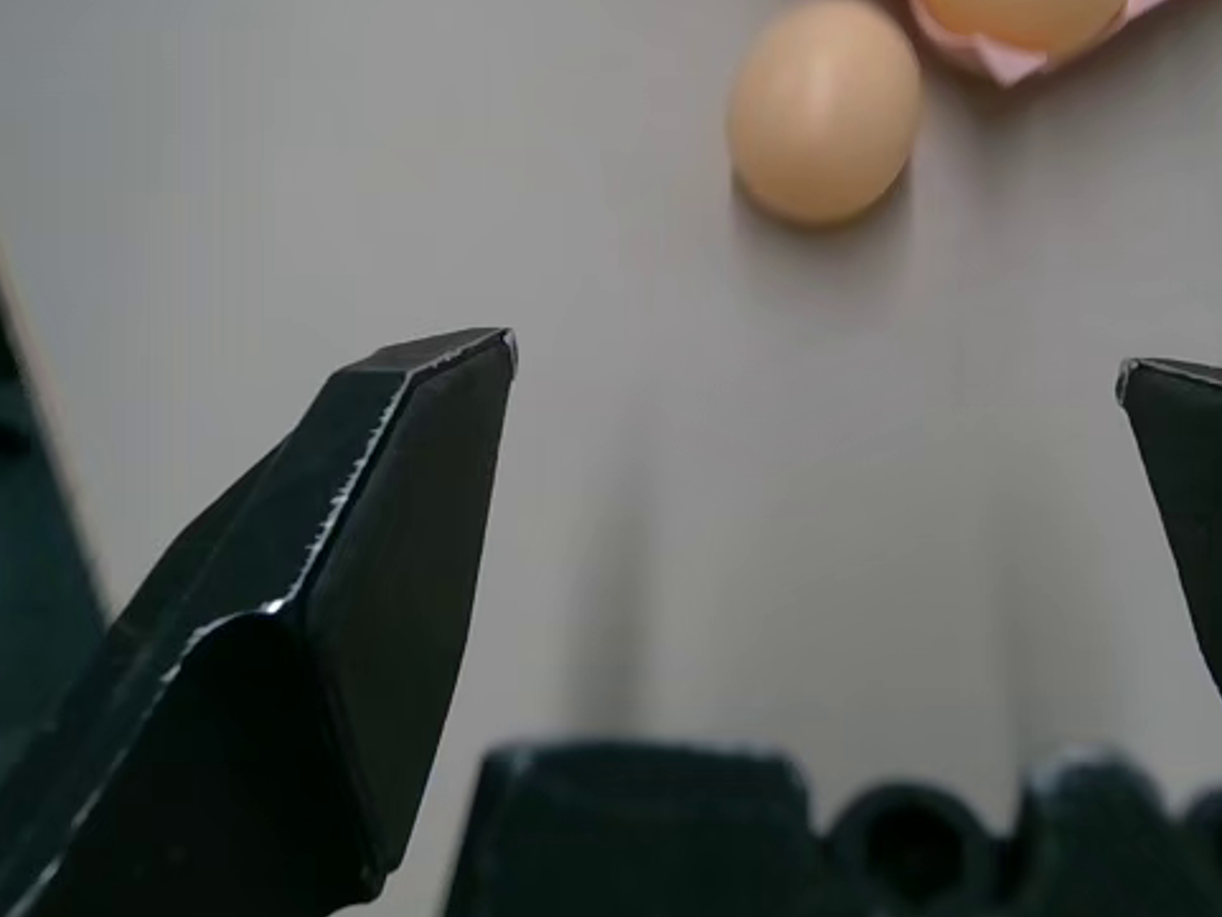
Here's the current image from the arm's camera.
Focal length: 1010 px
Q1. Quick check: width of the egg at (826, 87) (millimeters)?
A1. Maybe 39 mm.

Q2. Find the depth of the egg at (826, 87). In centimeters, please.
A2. I'd say 19.6 cm.

